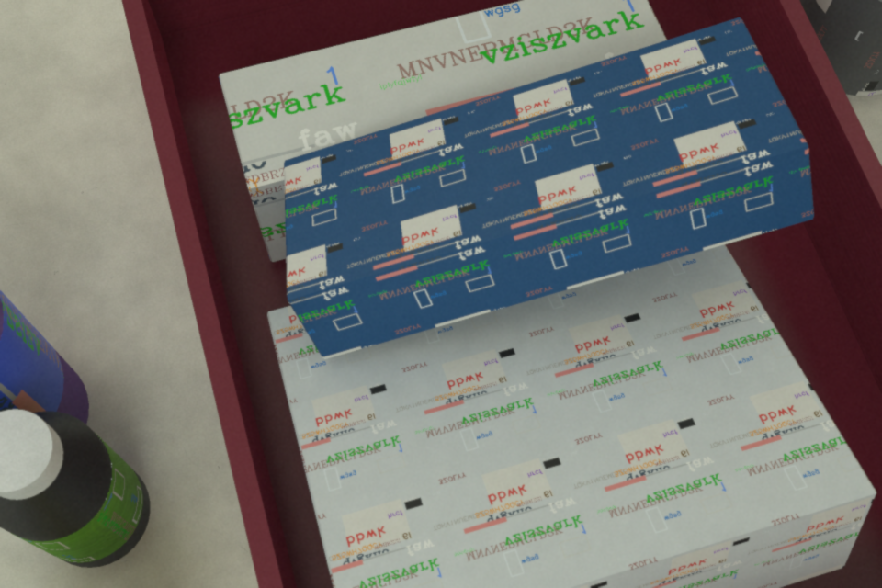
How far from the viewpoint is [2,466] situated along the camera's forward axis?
402 millimetres

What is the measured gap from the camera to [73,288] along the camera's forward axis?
1.804ft

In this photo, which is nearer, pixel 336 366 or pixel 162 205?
pixel 336 366

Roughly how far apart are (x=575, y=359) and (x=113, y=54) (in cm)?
30.8

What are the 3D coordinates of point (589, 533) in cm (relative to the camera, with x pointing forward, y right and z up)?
(40.7, 5.3, -8.5)

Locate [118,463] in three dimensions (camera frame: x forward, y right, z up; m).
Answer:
(0.465, -0.132, -0.069)

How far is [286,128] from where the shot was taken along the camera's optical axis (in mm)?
501

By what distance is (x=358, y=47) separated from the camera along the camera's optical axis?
20.51 inches

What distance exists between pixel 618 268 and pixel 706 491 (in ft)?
0.30

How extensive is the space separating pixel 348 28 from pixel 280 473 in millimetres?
241

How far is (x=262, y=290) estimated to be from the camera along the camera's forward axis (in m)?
0.55

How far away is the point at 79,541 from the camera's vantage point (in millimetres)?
452

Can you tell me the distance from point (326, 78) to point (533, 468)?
20.3 cm

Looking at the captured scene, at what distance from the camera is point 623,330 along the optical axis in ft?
1.52

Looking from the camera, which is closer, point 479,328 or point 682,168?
point 682,168

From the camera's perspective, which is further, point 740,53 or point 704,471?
point 740,53

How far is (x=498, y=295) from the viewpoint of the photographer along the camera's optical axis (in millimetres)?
447
